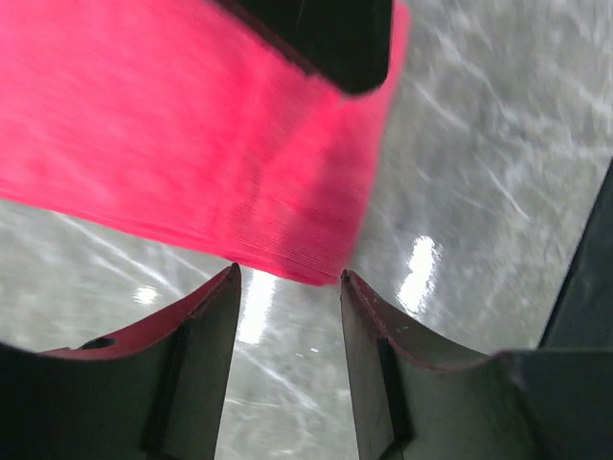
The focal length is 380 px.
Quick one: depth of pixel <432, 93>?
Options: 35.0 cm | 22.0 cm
22.0 cm
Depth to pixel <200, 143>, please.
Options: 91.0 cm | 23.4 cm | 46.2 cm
23.4 cm
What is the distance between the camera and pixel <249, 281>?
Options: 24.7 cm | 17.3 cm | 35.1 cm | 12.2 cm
24.7 cm
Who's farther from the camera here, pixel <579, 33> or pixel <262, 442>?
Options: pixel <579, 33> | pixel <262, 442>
pixel <262, 442>
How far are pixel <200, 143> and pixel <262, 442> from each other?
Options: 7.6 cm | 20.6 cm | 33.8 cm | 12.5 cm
20.6 cm
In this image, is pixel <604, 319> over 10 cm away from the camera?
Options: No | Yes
Yes
